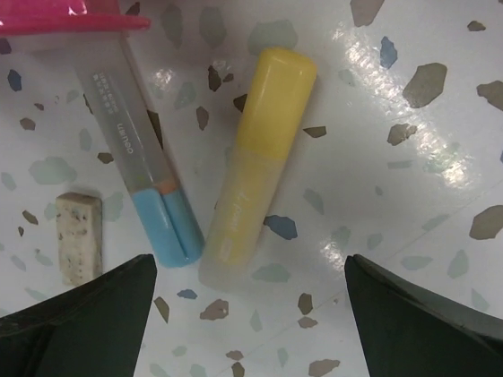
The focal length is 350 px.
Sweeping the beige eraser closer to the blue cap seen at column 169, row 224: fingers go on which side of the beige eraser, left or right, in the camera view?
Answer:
left
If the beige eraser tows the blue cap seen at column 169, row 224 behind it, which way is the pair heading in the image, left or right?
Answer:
left
